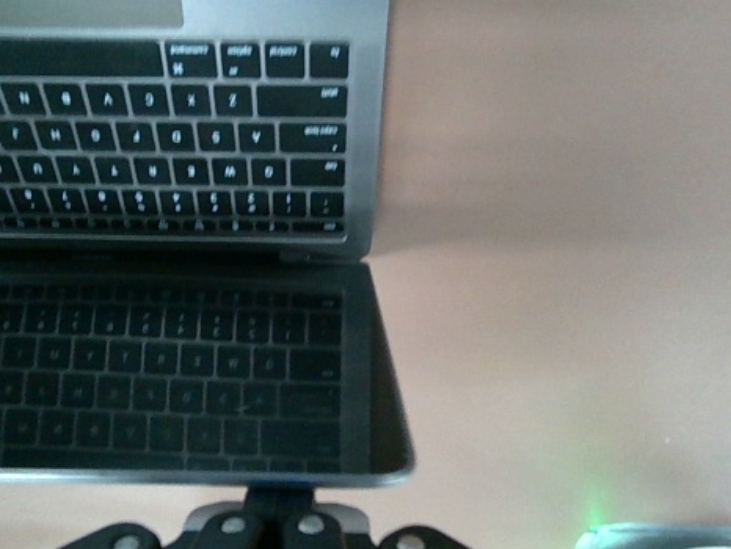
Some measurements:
In the comparison between point (469, 438) and point (61, 21), the closer to the camera is point (61, 21).
Of point (47, 513) and point (444, 27), the one sitting further away is point (47, 513).
Looking at point (297, 210) and point (532, 392), the camera sits closer to point (297, 210).
The Euclidean distance from point (77, 101) to point (47, 513) measures 39.2 centimeters.
